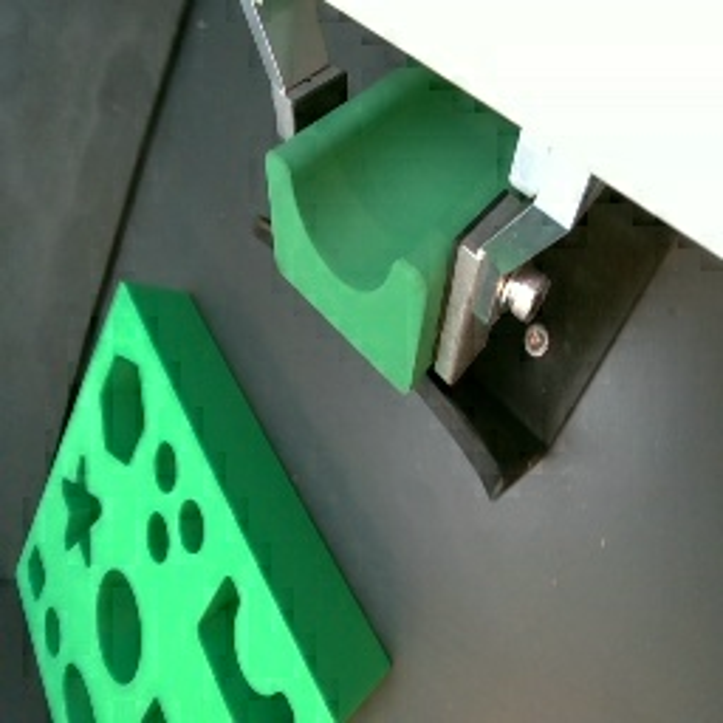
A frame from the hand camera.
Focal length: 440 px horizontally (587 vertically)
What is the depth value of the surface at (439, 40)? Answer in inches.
Depth: 3.2 inches.

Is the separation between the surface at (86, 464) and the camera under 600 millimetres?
yes

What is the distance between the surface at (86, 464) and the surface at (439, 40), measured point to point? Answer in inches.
Around 12.2 inches, point to point.

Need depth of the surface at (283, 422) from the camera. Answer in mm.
The camera is 268 millimetres from the surface at (283, 422).

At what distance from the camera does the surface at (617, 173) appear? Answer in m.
Looks like 0.069 metres.

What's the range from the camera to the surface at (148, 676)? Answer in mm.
It's 256 millimetres away.

